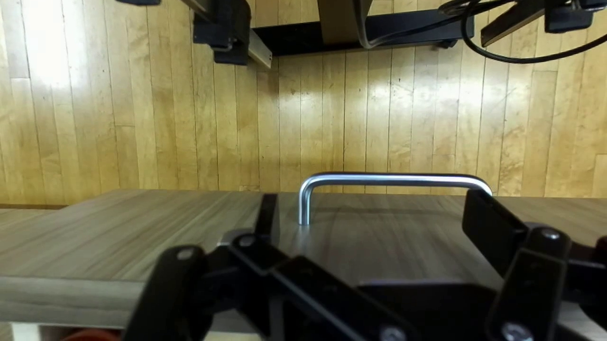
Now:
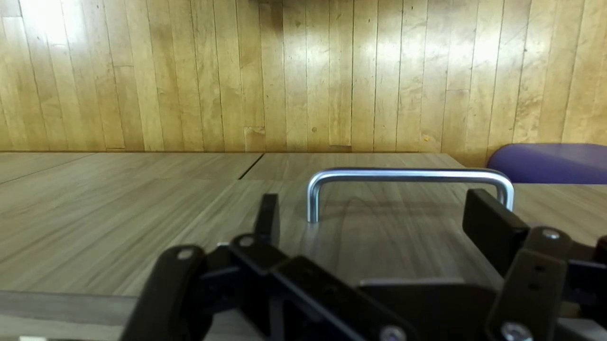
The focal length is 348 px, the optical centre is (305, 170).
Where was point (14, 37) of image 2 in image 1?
[20, 97]
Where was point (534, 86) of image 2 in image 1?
[515, 152]
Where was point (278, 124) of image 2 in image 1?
[272, 184]
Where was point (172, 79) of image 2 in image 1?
[172, 139]
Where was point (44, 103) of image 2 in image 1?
[44, 158]
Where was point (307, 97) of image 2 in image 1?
[300, 158]
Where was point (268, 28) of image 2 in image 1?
[264, 94]
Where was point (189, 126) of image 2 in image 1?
[186, 183]
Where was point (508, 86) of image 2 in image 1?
[490, 152]
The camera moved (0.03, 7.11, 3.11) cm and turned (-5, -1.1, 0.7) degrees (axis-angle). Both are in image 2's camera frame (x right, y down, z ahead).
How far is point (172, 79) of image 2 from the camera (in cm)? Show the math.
In image 1: (172, 139)
Lens distortion: small
Without the rotation = (172, 139) rotated by (5, 1.1, -0.7) degrees = (178, 110)
Shift in y = 110 − 79 = 31 px
Pixels from centre = 110 − 170 = -60 px
Depth = (focal length × move down − pixels from centre × move ahead) ÷ shift = (348 × 7.11 − (-60) × 3.11) ÷ 31 = (2474.28 − (-186.6)) ÷ 31 = 2660.88 ÷ 31 = 85.8 cm
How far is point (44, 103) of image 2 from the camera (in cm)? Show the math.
In image 1: (44, 158)
Lens distortion: small
Without the rotation = (44, 158) rotated by (5, 1.1, -0.7) degrees = (52, 131)
Shift in y = 131 − 103 = 28 px
Pixels from centre = 131 − 170 = -39 px
Depth = (focal length × move down − pixels from centre × move ahead) ÷ shift = (348 × 7.11 − (-39) × 3.11) ÷ 28 = (2474.28 − (-121.29)) ÷ 28 = 2595.57 ÷ 28 = 92.7 cm
